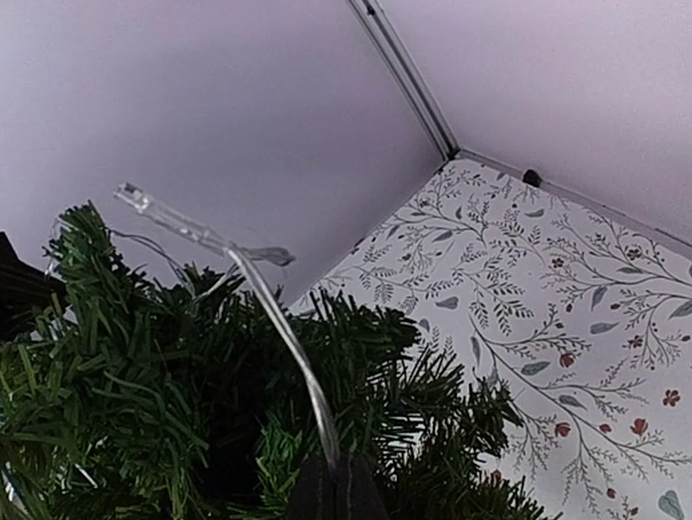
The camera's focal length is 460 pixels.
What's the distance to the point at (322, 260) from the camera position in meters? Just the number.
0.792
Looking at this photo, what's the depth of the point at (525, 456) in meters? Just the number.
0.380
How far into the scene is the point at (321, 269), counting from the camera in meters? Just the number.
0.798
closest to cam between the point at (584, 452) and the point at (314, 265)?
point at (584, 452)
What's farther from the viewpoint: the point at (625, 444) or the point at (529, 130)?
point at (529, 130)
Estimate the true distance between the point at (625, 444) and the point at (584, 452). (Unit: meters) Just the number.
0.039
